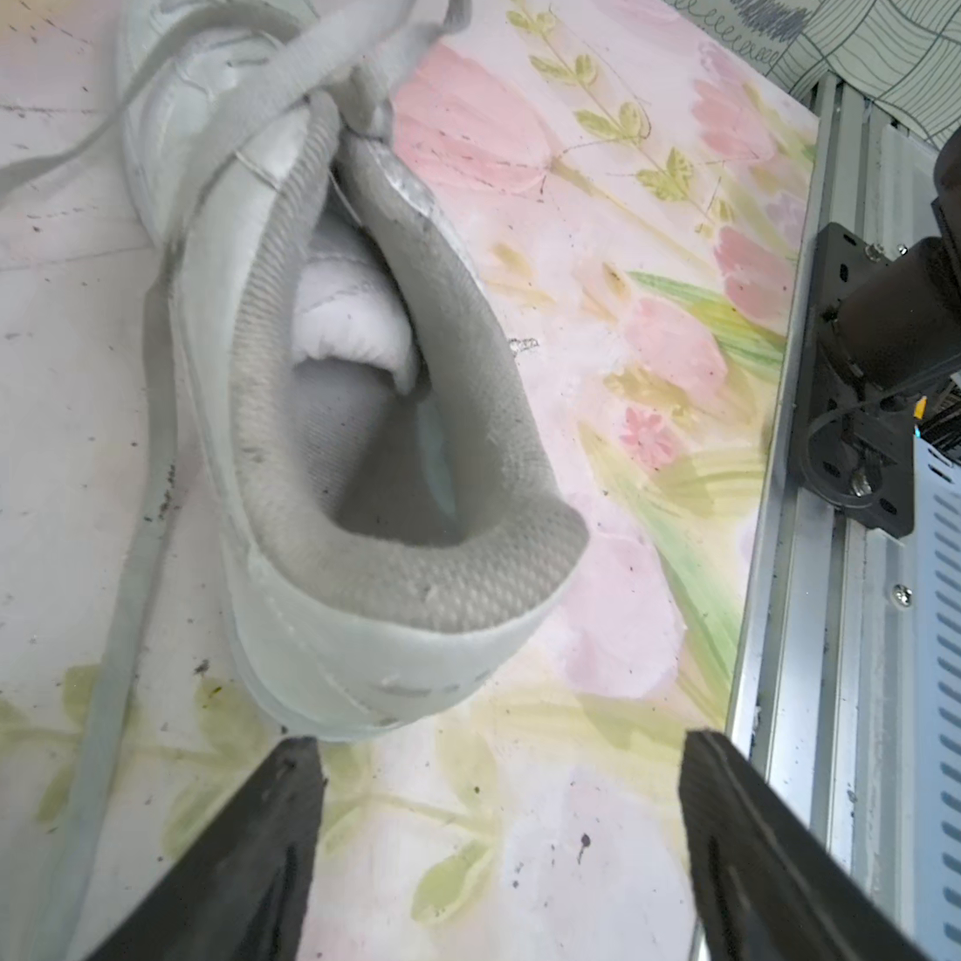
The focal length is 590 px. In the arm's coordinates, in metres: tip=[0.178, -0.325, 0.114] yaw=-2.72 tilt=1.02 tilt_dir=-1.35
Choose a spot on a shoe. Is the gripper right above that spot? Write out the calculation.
Shoe: pixel (346, 280)
Where the gripper would land: (396, 780)
Gap right in the image ≈ -0.037 m
Gap up in the image ≈ 0.101 m
Image right, in the arm's axes = (cos(yaw), sin(yaw)) = (cos(-2.72), sin(-2.72)) = (-0.912, -0.409)
Image up, in the arm's axes = (-sin(yaw), cos(yaw)) = (0.409, -0.912)
Move = gap right × image right + gap up × image up = -0.037 × (-0.912, -0.409) + 0.101 × (0.409, -0.912) = (0.075, -0.077) m
Goal = tip + move = (0.178, -0.325) + (0.075, -0.077) = (0.253, -0.402) m
Distance to move = √(0.075² + (-0.077)²) = 0.107 m
Lined up (within 0.02 m)? 0.107 ≥ 0.02, so no
